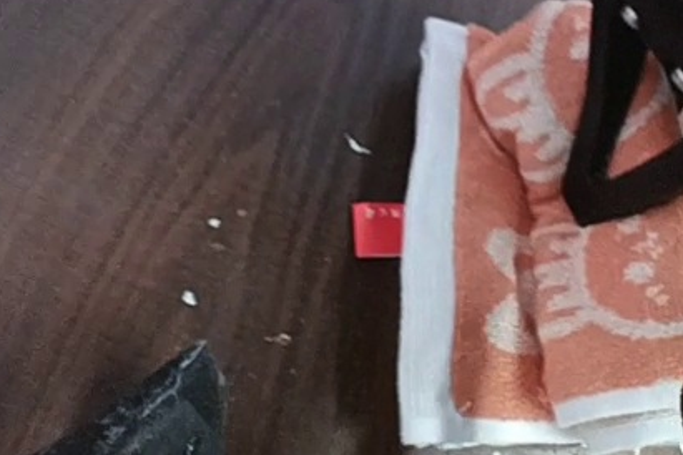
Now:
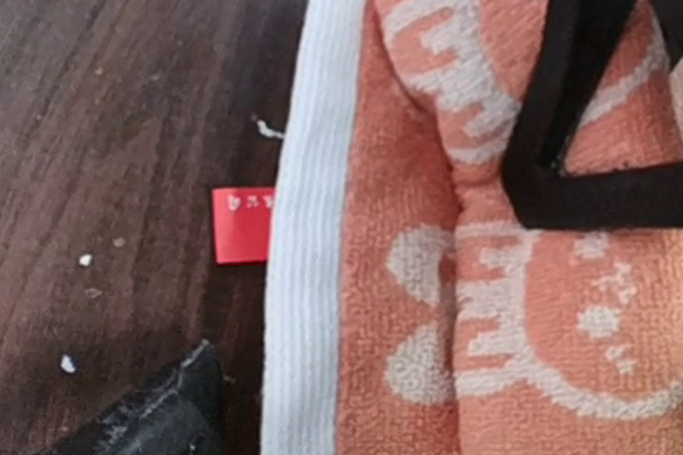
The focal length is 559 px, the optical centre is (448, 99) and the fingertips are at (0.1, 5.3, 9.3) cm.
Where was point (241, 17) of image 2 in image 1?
[339, 67]
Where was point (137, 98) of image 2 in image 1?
[261, 116]
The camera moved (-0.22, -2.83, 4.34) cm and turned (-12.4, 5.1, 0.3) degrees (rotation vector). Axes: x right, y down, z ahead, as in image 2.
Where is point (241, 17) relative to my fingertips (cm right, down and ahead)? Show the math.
In image 1: (339, 67)
Lens distortion: small
Corrected for the turn = (339, 67) rotated by (12.4, -5.1, -0.3) degrees = (280, -59)
Disparity in y = -59 - 17 = -76 px
Pixels from centre = -59 - 99 = -158 px
Depth = (focal length * move down - pixels from centre * move ahead) / disparity = (559 * (-2.83) - (-158) * 4.34) / (-76) = (-1581.97 - (-685.72)) / (-76) = -896.25 / (-76) = 11.8 cm
Right of the camera ~ -4.6 cm
Down from the camera ~ -1.8 cm
From the fingertips = (right, down, depth) - fingertips = (-4.6, -1.8, 11.8) - (0.1, 5.3, 9.3) = (-4.7, -7.1, 2.5) cm
Between the fingers? no
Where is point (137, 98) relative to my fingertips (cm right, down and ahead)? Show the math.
In image 1: (261, 116)
Lens distortion: large, but it has little effect on this depth
Corrected for the turn = (261, 116) rotated by (12.4, -5.1, -0.3) degrees = (200, -7)
Disparity in y = -7 - 98 = -105 px
Pixels from centre = -7 - 99 = -106 px
Depth = (focal length * move down - pixels from centre * move ahead) / disparity = (559 * (-2.83) - (-106) * 4.34) / (-105) = (-1581.97 - (-460.04)) / (-105) = -1121.93 / (-105) = 10.7 cm
Right of the camera ~ -6.7 cm
Down from the camera ~ 0.0 cm
From the fingertips = (right, down, depth) - fingertips = (-6.7, 0.0, 10.7) - (0.1, 5.3, 9.3) = (-6.8, -5.3, 1.4) cm
Between the fingers? no
